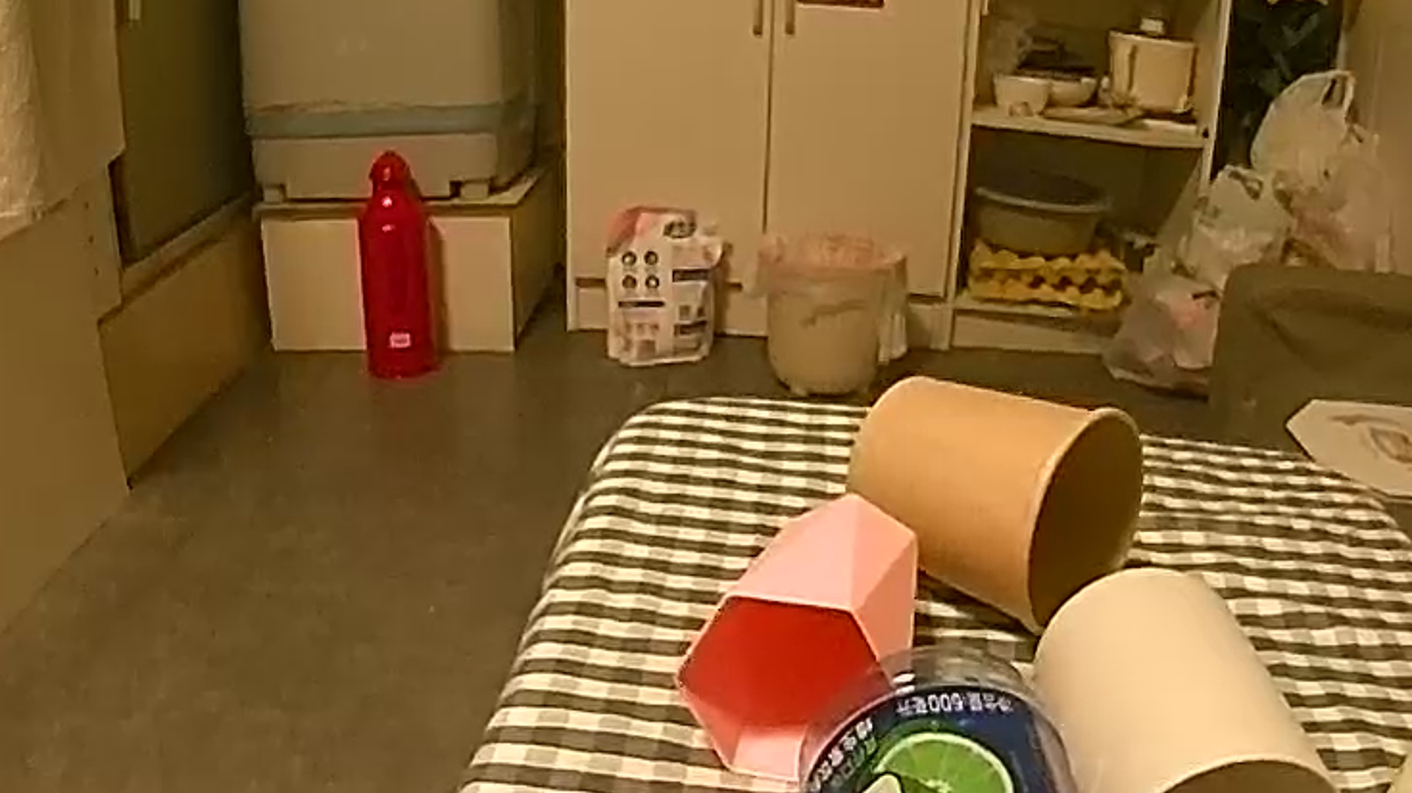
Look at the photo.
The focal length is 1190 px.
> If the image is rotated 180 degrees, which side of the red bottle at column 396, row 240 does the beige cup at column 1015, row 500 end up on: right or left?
left
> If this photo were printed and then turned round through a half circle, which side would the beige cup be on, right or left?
left
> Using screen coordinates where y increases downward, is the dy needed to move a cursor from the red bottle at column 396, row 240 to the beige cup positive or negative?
positive
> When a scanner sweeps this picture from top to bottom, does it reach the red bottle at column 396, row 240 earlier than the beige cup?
yes
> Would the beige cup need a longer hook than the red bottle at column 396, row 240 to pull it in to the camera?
no
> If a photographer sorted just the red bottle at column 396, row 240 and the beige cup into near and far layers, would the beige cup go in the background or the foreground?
the foreground
